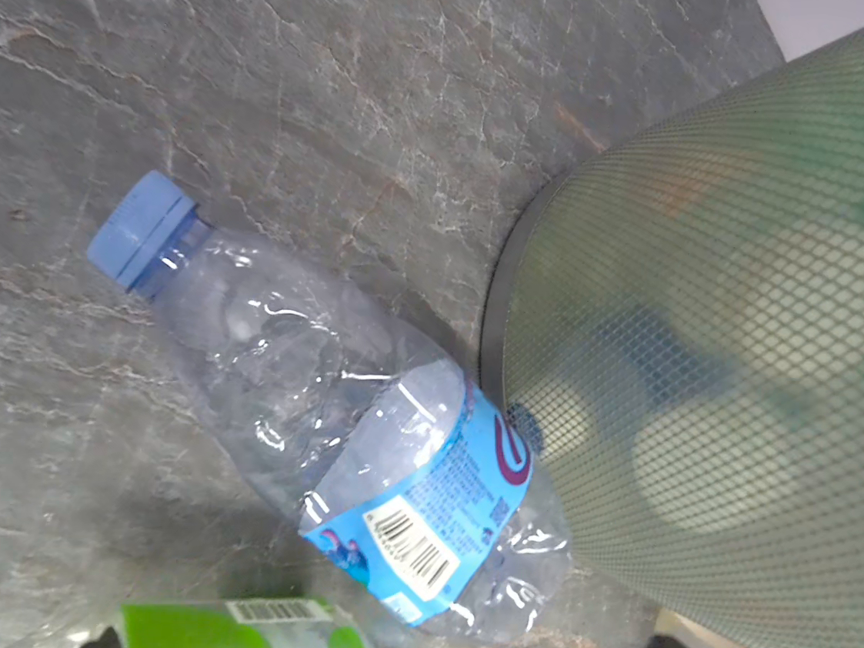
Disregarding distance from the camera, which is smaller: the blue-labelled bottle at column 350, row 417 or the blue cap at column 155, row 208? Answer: the blue cap
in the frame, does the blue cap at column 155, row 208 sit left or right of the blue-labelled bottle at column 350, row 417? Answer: left
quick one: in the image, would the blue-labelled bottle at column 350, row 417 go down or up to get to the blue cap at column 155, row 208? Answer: up
